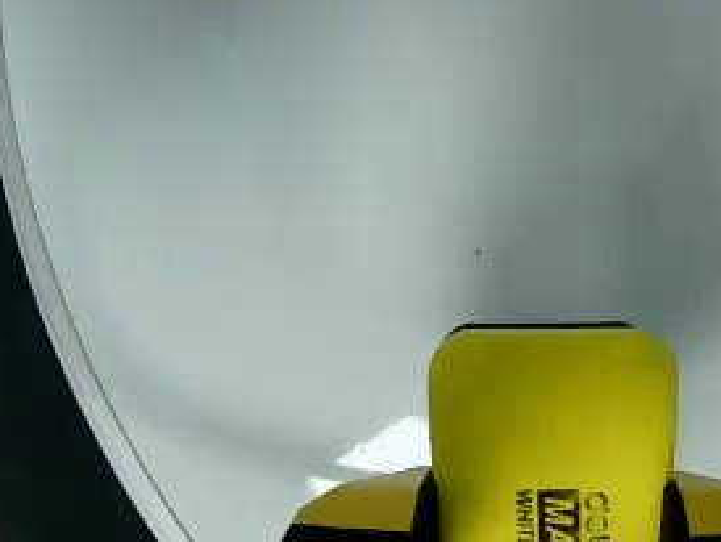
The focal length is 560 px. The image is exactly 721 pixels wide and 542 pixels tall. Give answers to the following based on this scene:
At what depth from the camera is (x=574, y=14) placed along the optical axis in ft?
0.55

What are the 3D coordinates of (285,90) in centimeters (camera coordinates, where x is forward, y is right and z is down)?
(19.3, -3.0, -6.3)

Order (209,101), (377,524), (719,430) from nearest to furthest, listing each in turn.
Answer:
1. (377,524)
2. (719,430)
3. (209,101)

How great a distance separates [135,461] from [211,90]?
148mm

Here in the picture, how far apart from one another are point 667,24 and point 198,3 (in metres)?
0.18

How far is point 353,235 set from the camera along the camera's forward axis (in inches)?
7.29

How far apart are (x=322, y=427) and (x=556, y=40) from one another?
0.15 m

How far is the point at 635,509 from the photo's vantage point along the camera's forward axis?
87 mm

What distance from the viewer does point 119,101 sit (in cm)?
21.4

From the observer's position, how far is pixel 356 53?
186 mm

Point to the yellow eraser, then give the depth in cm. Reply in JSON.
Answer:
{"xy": [551, 490], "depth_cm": 9.2}

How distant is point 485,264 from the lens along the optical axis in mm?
174

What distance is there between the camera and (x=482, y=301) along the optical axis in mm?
174

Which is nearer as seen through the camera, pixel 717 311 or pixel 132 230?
pixel 717 311

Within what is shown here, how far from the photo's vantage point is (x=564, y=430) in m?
0.09

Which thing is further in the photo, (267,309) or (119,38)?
(119,38)

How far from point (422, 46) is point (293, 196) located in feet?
0.22

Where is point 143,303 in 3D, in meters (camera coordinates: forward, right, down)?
(0.208, -0.087, 0.013)
